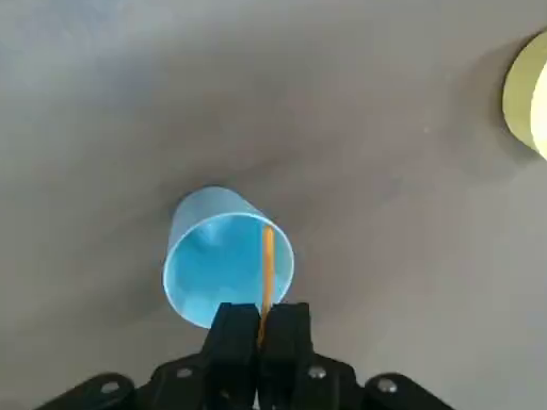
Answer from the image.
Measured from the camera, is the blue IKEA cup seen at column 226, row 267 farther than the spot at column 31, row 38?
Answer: yes
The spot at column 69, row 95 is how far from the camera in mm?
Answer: 262 mm
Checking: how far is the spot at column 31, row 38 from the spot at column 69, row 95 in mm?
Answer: 37 mm
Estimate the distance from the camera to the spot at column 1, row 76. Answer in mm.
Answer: 250 mm
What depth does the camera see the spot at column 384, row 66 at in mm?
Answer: 301 mm
